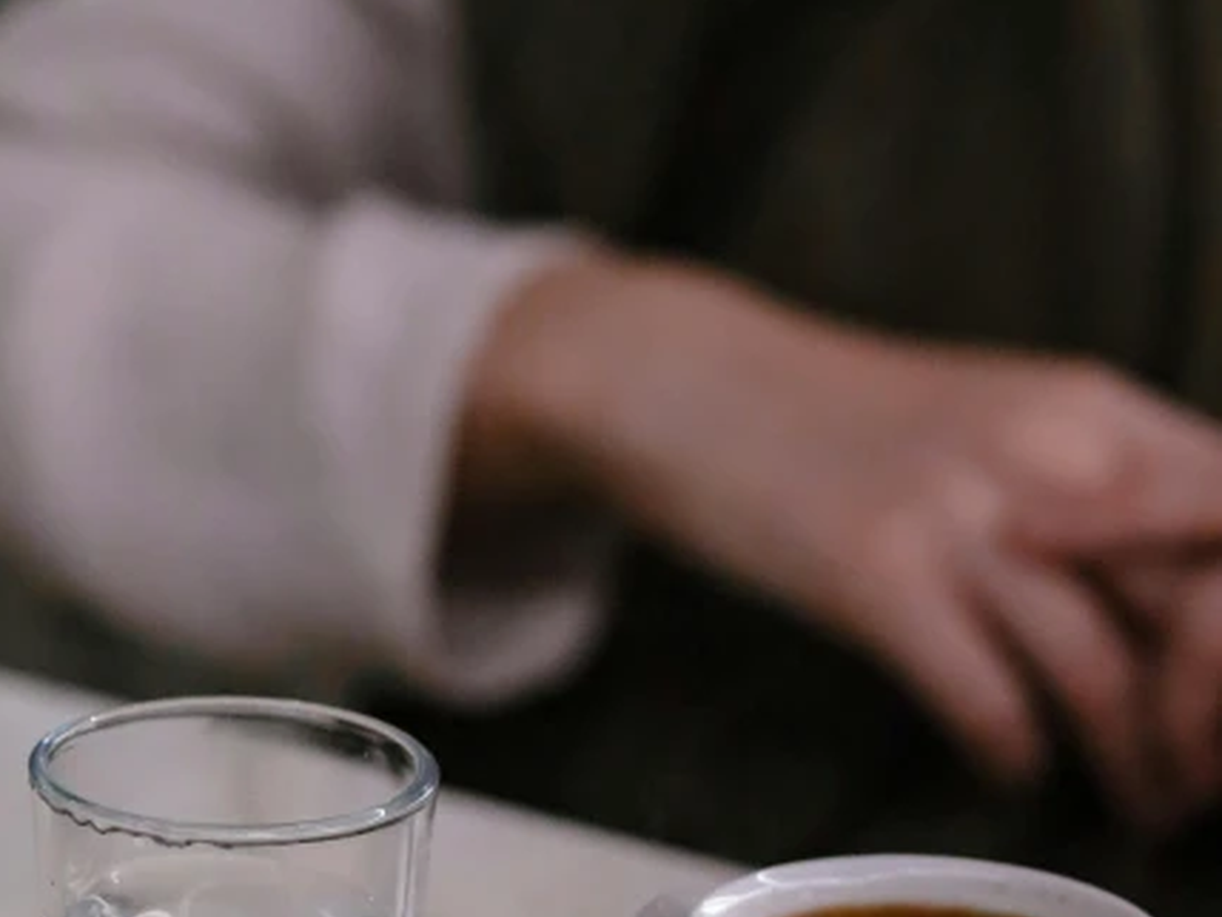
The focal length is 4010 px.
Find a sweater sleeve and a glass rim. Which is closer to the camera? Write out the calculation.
Sweater sleeve: at (212, 240), depth: about 118.2 cm
Glass rim: at (232, 827), depth: about 57.8 cm
Depths: 57.8 < 118.2
Closer to the camera: glass rim
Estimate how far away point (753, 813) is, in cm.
115.3
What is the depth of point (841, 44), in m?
1.190
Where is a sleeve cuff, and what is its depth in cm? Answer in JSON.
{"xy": [405, 454], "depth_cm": 112.7}
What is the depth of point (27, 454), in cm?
119.0
